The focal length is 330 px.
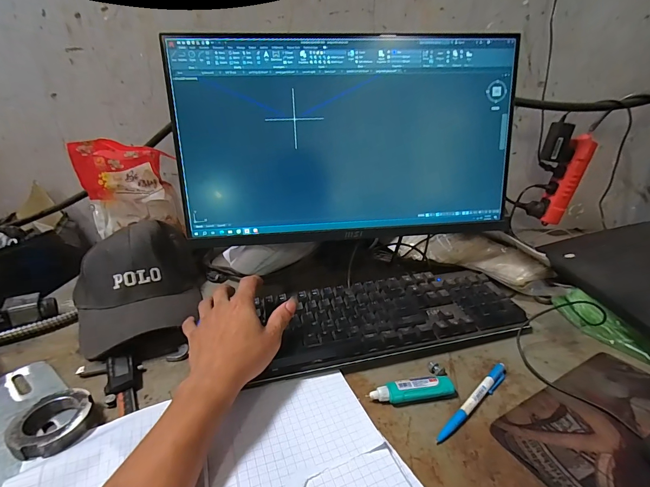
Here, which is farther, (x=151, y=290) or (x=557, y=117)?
(x=557, y=117)

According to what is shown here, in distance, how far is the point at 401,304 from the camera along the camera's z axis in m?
0.458

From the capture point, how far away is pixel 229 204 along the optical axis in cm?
48.0

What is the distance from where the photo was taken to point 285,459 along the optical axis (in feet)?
0.949

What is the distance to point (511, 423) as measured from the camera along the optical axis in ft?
1.069

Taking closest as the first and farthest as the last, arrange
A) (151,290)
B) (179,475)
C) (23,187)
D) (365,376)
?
(179,475), (365,376), (151,290), (23,187)

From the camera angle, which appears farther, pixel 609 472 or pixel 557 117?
pixel 557 117

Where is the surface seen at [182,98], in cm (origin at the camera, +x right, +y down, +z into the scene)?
(-19.0, -19.4, 43.6)

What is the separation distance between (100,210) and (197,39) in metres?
0.376

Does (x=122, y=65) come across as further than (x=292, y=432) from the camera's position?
Yes

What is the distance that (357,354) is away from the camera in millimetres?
400

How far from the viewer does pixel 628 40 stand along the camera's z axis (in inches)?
29.23

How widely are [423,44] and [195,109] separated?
0.328m

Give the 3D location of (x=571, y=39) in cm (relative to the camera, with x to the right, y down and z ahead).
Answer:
(56.5, -46.7, 75.0)

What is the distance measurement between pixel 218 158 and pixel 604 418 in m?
0.538

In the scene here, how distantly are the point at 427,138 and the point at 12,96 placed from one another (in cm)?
104.6

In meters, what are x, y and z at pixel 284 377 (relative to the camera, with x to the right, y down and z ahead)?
(-0.047, 0.156, 0.380)

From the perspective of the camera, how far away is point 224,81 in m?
0.442

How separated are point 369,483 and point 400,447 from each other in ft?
0.163

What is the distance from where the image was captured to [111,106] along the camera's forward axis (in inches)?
33.21

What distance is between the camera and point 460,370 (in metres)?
0.394

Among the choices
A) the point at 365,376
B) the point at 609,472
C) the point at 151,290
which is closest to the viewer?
the point at 609,472

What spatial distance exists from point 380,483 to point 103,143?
64.8 cm
